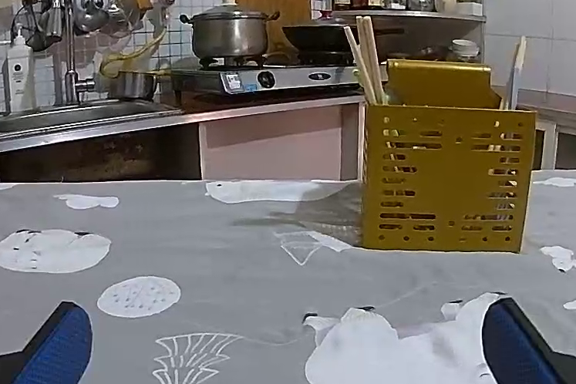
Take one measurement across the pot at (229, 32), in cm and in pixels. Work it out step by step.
Actual size ≈ 25.0 cm
Edges: (191, 37), (269, 25)
Size in the image = √((269 − 191)² + (37 − 25)²) = 79 px
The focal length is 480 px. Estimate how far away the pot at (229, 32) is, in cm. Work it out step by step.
Depth = focal length × actual size ÷ size in the image = 480 × 25.0 ÷ 79 = 151.9 cm
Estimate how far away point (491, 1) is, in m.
1.969
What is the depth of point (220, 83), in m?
1.309
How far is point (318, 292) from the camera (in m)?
0.343
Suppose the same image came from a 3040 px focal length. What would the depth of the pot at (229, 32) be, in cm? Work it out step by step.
Depth = focal length × actual size ÷ size in the image = 3040 × 25.0 ÷ 79 = 962.0 cm
